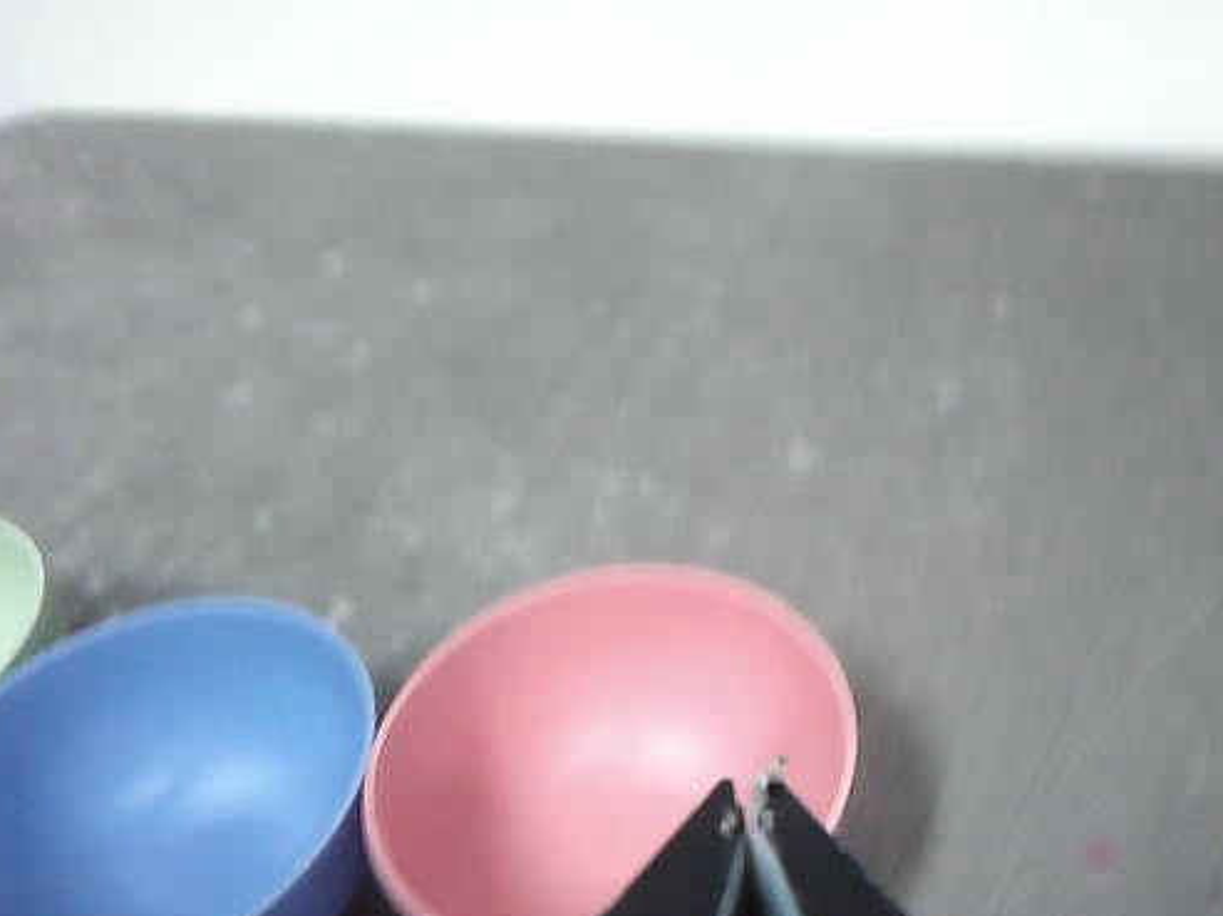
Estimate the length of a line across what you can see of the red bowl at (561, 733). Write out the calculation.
Physical size ≈ 14.9 cm
Edge pixels: (370, 855), (823, 640)
Size in the image = √((823 - 370)² + (855 - 640)²) = 501 px
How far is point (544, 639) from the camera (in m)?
0.39
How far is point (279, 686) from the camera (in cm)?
40.4
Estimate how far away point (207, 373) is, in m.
0.62
